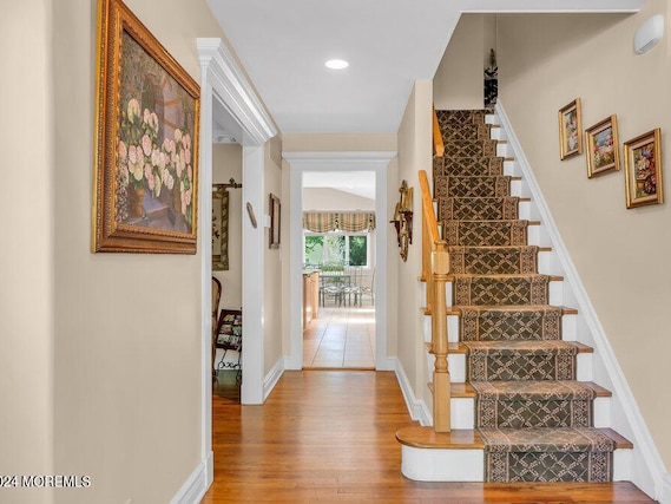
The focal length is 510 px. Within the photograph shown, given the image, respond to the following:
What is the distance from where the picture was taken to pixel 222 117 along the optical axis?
3.24m

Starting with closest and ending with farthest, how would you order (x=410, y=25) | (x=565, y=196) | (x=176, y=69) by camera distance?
(x=176, y=69) < (x=410, y=25) < (x=565, y=196)

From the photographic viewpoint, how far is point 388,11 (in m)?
2.53

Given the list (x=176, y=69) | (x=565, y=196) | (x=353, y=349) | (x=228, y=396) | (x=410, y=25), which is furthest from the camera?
(x=353, y=349)

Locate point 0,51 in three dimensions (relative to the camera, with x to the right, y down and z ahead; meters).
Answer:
(-0.81, -0.48, 1.27)

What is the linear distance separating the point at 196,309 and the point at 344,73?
1.91 m

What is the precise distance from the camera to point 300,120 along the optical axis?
4602 millimetres

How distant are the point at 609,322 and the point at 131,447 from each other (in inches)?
97.0

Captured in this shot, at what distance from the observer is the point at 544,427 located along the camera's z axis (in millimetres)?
2712

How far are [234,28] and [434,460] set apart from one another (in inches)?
97.0

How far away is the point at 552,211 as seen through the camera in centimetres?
366

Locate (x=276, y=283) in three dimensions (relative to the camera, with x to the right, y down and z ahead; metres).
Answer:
(-0.55, 0.30, 4.80)

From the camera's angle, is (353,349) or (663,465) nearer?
(663,465)

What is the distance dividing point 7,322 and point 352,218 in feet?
35.7

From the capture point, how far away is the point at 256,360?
396cm

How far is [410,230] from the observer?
12.7ft

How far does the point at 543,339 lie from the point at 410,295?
3.20 feet

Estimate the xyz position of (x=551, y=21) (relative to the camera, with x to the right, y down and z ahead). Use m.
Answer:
(1.54, -1.64, 3.61)

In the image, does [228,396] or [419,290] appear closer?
[419,290]

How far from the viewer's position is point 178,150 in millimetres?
2026

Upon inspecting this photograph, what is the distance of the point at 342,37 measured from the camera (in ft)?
9.32

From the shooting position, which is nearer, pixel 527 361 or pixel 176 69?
pixel 176 69

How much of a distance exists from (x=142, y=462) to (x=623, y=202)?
2537 millimetres
